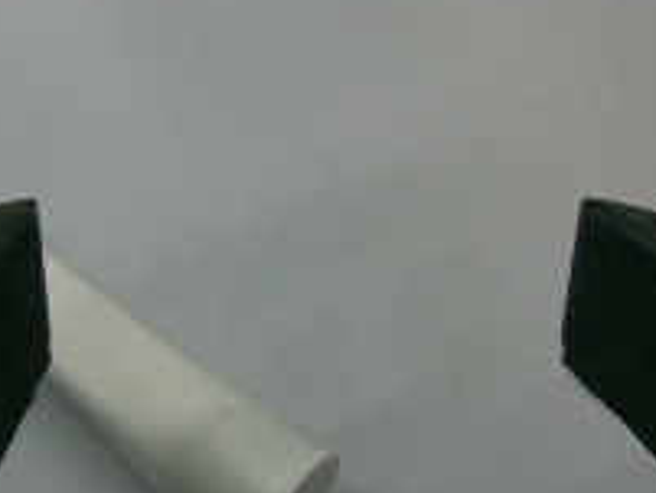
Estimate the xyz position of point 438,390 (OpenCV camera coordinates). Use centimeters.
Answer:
(2.3, 3.0, 15.8)

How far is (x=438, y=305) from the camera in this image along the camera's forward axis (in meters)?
0.169

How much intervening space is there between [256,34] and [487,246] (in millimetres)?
102

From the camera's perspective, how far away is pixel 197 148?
19.6 centimetres

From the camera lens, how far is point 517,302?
170 millimetres

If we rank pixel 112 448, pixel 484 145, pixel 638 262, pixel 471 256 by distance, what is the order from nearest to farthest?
1. pixel 638 262
2. pixel 112 448
3. pixel 471 256
4. pixel 484 145

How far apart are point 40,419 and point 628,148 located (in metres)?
0.162

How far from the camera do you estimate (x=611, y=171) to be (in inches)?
7.56

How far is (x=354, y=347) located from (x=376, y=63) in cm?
9.5

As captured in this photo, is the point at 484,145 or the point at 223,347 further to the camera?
the point at 484,145

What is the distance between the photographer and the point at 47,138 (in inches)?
7.80

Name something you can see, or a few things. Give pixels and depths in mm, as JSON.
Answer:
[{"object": "white tube", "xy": [187, 426], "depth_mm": 129}, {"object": "counter", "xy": [536, 93], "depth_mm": 209}]

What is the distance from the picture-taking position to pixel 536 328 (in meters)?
0.167

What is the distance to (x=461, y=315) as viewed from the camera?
0.551 ft

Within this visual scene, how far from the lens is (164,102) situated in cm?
20.7

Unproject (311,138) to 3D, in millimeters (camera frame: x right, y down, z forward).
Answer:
(-5, -30, 198)

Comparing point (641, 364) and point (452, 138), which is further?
point (452, 138)

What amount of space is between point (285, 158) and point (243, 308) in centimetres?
4.8
